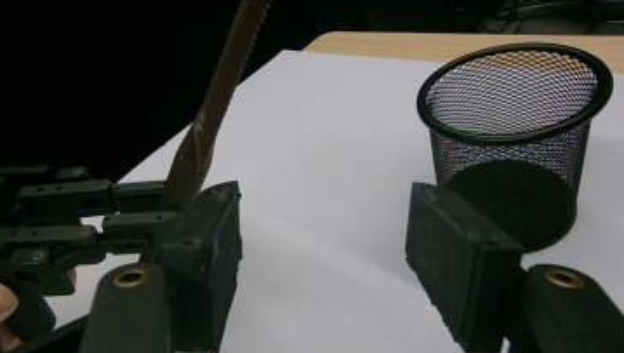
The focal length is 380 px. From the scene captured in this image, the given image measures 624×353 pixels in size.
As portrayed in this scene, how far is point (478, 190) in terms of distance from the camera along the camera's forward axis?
21.5 cm

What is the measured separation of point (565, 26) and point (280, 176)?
1635 mm

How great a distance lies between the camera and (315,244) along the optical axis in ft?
0.98

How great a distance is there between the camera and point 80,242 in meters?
0.18

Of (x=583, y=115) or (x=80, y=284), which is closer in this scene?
(x=583, y=115)

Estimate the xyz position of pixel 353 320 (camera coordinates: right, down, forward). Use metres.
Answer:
(0.027, 0.093, 0.242)

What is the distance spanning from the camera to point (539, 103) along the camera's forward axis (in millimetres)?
226

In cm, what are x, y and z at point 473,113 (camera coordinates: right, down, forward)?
(10.1, -3.9, 24.3)

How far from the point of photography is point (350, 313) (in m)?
0.25

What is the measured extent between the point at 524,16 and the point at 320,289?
182.5cm

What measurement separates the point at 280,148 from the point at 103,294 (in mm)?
351

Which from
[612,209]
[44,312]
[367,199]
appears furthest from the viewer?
[367,199]

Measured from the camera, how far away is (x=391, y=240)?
0.912 feet

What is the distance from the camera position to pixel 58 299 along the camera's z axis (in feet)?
1.13

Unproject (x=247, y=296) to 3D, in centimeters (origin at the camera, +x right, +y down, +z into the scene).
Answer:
(-4.9, 9.1, 28.1)

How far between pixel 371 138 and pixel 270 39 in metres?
1.28

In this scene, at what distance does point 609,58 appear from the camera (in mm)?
376

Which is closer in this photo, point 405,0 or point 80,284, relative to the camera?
point 80,284

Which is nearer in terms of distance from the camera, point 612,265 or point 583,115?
point 583,115

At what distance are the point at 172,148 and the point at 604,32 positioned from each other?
1628 mm

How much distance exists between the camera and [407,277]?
0.829 ft

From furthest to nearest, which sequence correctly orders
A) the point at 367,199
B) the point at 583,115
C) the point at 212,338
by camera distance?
1. the point at 367,199
2. the point at 583,115
3. the point at 212,338

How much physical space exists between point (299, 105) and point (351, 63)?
0.10 metres
